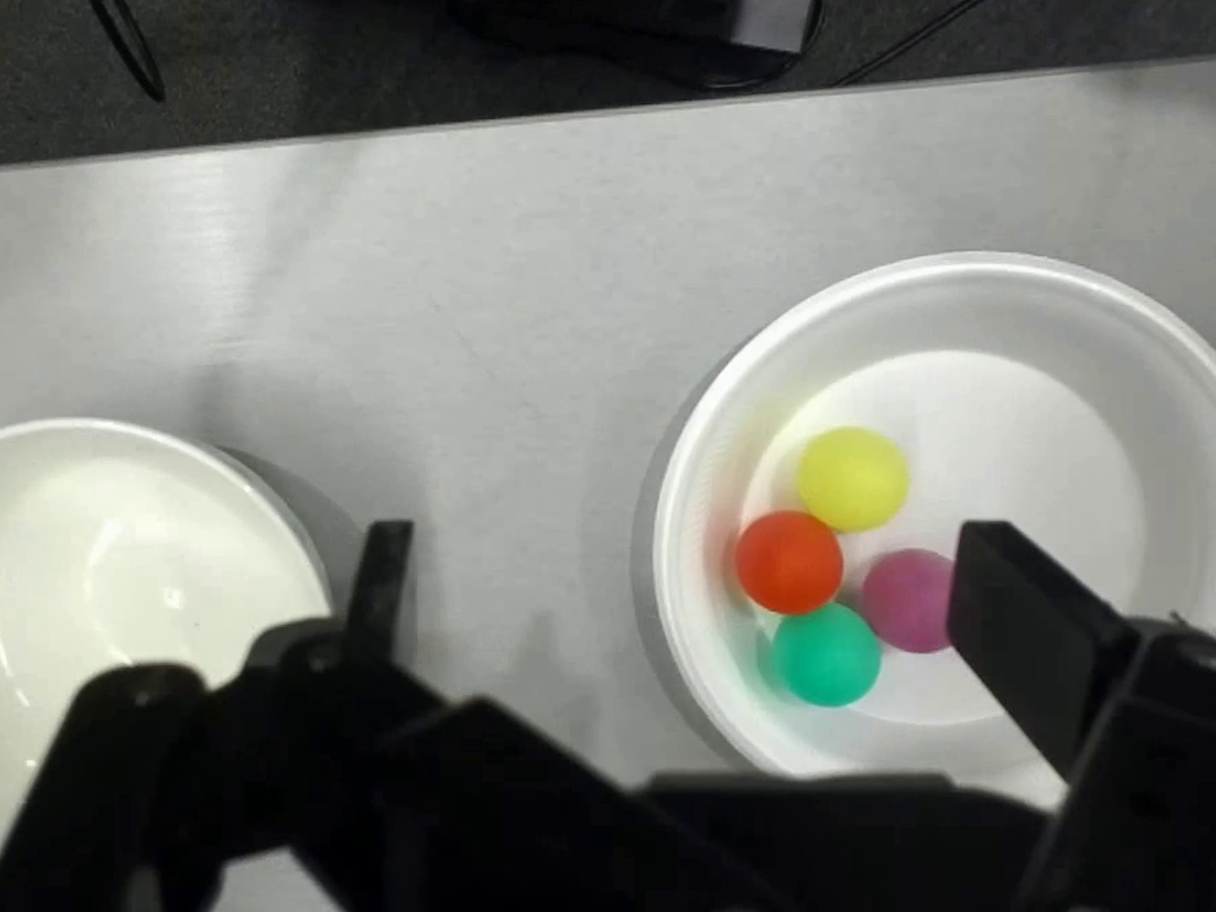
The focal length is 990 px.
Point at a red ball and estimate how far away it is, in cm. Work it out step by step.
Position in the image: (791, 564)
Edge pixels: (732, 562), (842, 562)
Size in pixels = 842 − 732 = 110 px
Physical size ≈ 3.9 cm
Depth = focal length × physical size / size in pixels = 990 × 3.9 / 110 = 35.1 cm
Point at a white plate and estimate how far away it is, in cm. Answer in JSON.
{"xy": [1039, 446], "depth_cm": 38.4}
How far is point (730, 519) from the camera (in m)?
0.40
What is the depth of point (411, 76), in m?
1.11
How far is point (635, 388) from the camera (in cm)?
39.7
